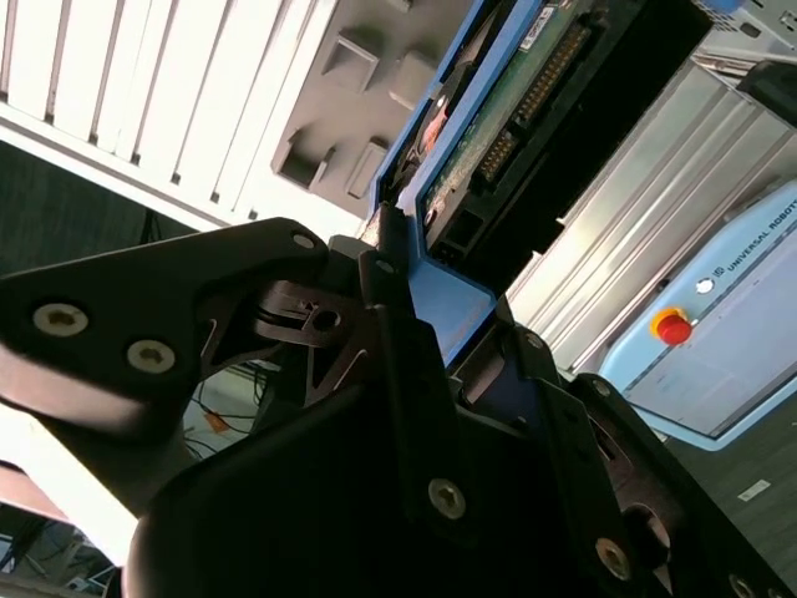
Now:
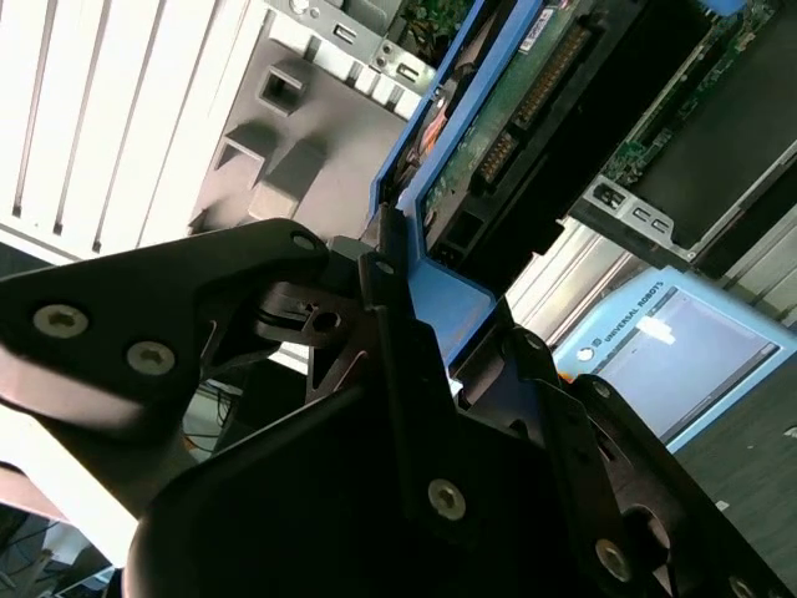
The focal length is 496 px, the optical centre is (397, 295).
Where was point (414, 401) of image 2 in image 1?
on the gripper
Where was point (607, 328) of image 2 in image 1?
[732, 255]
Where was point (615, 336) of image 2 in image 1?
[740, 265]
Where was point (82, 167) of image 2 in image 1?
[166, 85]
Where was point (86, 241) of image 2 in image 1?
[165, 171]
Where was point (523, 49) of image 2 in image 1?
moved
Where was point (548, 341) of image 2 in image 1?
[655, 278]
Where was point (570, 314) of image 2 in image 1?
[683, 246]
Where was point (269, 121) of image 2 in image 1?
[377, 25]
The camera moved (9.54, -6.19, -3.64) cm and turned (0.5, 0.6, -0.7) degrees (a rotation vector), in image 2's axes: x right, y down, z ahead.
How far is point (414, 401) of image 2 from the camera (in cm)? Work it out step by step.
In image 1: it moves with the camera, so can't triangulate
Depth by eye ≈ 8.2 cm
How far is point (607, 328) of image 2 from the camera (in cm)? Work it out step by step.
In image 1: (732, 255)
Lens distortion: small
Without the rotation = (732, 255) rotated by (-0.5, -0.6, 0.7) degrees = (725, 264)
Shift in x = 725 - 607 = 118 px
Pixels from centre = 725 - 397 = 328 px
Depth = (focal length × move right - pixels from centre × move ahead) / shift = (496 × 9.54 - 328 × (-3.64)) / 118 = (4731.84 - (-1193.92)) / 118 = 5925.76 / 118 = 50.2 cm
